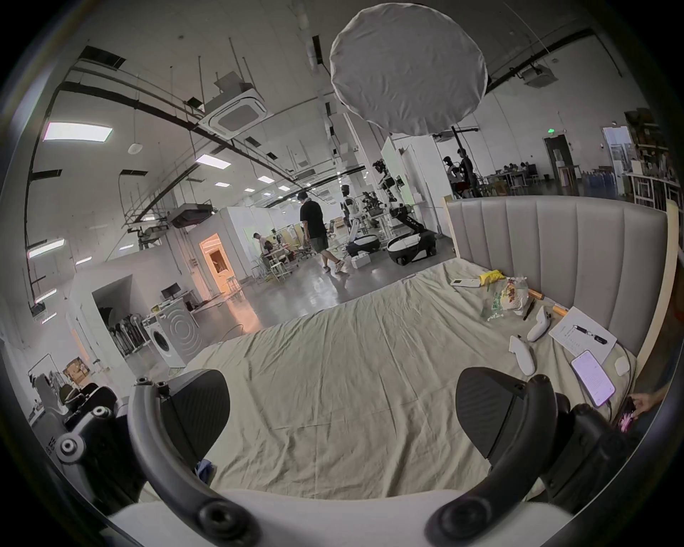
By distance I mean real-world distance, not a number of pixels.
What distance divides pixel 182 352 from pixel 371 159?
6.23 meters

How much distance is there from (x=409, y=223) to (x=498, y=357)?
257.2 centimetres

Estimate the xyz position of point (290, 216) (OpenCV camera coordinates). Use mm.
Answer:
(-1925, -2120, 7122)

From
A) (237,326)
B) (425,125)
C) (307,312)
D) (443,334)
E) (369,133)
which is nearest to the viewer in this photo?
(443,334)

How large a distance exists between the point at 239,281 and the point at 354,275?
5305mm

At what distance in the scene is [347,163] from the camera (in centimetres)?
674.9

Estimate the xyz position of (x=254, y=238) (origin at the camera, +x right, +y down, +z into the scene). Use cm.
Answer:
(-319.6, -127.9, 689.2)

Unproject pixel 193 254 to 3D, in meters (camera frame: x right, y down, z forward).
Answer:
(-5.820, -0.770, 6.521)

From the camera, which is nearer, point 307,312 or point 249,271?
point 307,312

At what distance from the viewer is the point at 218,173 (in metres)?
6.02

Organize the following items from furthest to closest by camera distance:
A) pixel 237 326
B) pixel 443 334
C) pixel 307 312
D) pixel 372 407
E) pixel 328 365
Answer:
pixel 237 326 → pixel 307 312 → pixel 328 365 → pixel 443 334 → pixel 372 407

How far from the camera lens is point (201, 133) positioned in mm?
2595

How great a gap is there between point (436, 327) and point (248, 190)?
810.5 centimetres

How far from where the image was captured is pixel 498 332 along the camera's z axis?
1.607 feet

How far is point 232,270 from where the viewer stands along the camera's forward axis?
6783mm

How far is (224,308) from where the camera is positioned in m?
4.67

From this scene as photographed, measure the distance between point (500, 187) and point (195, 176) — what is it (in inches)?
368.96

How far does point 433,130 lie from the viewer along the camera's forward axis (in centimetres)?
93.4

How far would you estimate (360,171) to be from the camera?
21.809 ft

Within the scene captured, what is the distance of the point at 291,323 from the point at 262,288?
4.45 m

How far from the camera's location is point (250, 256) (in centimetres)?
684.4

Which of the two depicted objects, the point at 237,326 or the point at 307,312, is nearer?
the point at 307,312

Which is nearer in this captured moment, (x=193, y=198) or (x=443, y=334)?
(x=443, y=334)
